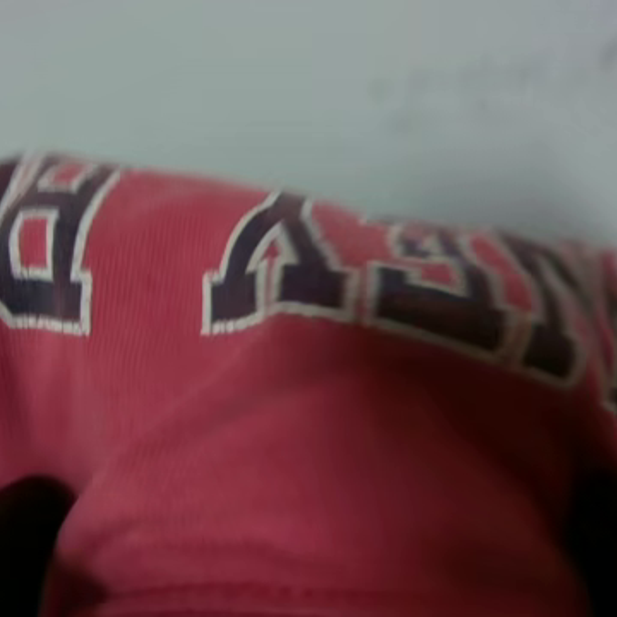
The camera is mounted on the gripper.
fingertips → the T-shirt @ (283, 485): 0.028 meters
